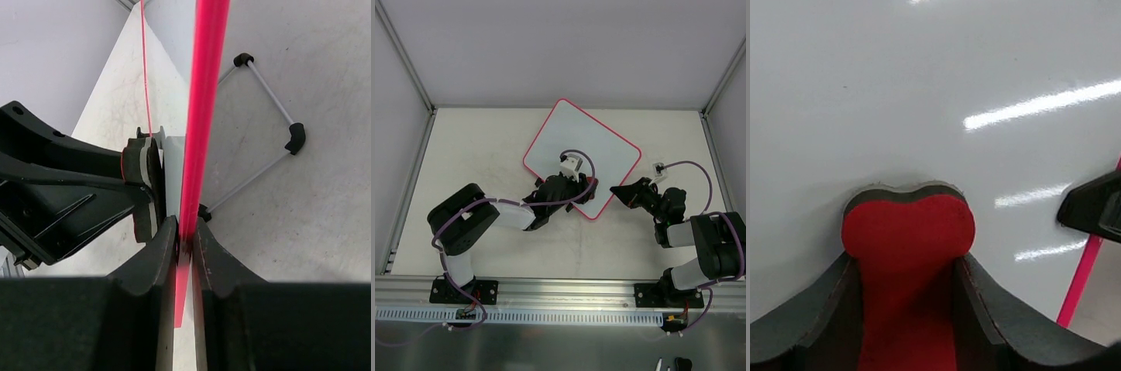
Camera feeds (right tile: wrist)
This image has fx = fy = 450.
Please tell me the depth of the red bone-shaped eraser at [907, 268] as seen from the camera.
5.3 inches
